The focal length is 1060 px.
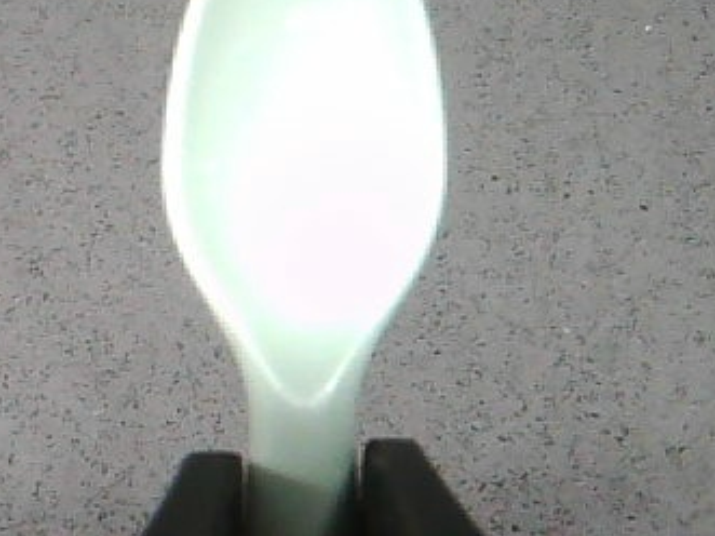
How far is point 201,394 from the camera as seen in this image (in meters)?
0.422

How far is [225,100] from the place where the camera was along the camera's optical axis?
138 millimetres

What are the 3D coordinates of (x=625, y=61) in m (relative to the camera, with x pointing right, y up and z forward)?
(0.124, 0.096, 0.506)

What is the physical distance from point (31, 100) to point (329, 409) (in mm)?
407

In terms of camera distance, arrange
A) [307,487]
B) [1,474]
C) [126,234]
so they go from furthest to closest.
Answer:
[126,234] → [1,474] → [307,487]

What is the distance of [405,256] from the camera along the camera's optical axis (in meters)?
0.134

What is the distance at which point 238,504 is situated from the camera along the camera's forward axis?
0.110 metres

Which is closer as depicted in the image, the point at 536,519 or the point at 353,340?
the point at 353,340

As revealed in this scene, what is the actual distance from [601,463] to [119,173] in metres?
0.235

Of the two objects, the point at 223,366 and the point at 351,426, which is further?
the point at 223,366

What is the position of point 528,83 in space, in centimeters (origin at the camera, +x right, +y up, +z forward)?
(7.9, 8.5, 49.8)

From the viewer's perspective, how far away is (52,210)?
0.459 m

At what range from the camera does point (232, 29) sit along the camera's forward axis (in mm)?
139

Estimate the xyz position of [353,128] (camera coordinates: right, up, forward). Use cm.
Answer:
(-0.1, 1.8, 13.9)

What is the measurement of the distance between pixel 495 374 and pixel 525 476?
42mm

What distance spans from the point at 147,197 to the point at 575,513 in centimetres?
21.9

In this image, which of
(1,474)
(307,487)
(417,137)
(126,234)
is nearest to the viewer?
(307,487)

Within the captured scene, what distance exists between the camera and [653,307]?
0.447 meters

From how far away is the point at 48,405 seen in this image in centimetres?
41.8

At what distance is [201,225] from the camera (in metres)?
0.132

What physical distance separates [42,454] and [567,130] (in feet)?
0.872

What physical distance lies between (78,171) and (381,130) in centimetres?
35.5
